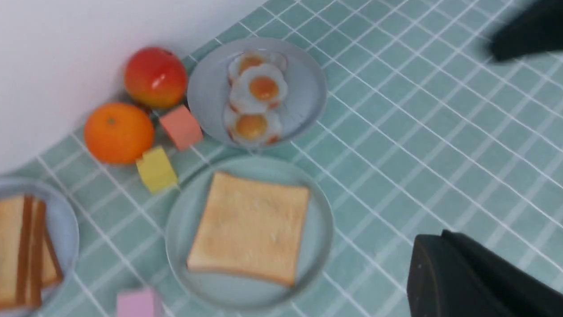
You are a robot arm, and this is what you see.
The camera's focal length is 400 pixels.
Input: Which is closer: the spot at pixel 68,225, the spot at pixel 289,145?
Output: Closer: the spot at pixel 68,225
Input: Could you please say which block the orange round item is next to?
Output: The orange round item is next to the coral-red block.
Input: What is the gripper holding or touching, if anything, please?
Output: Nothing
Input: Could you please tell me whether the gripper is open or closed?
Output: The gripper is open.
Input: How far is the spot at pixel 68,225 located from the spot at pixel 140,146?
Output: I get 4.7 inches.
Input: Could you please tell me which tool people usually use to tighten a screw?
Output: A screwdriver
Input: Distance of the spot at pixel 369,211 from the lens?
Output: About 19.5 inches from the camera.
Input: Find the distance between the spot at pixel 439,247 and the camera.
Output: I'd say 4.1 inches.
